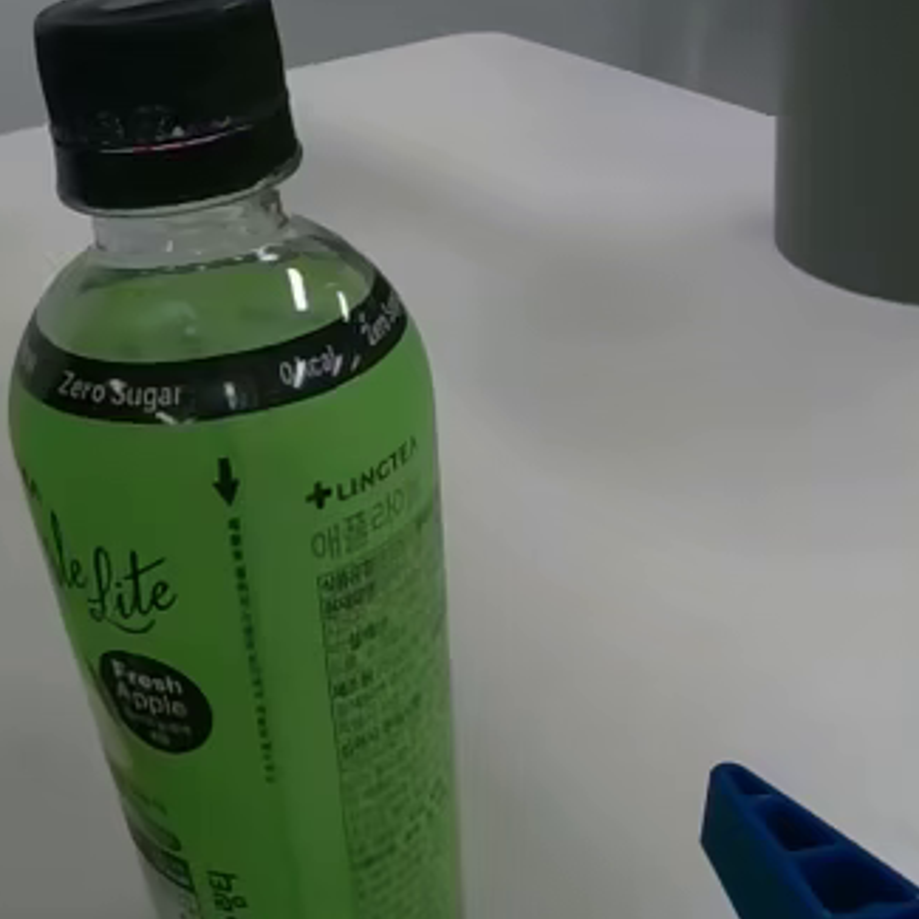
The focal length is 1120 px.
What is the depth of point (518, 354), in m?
0.483
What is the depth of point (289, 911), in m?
0.186
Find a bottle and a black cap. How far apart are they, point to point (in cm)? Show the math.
Bottle: at (227, 462), depth ≈ 14.0 cm
Black cap: at (137, 97), depth ≈ 13.0 cm
Offset in the image plane ≈ 4.4 cm
Depth offset = 14.0 − 13.0 = 1.0 cm
Total distance = √(offset in the image plane² + depth offset²) = √(4.4² + 1.0²) = 4.5 cm
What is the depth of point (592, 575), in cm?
35.5
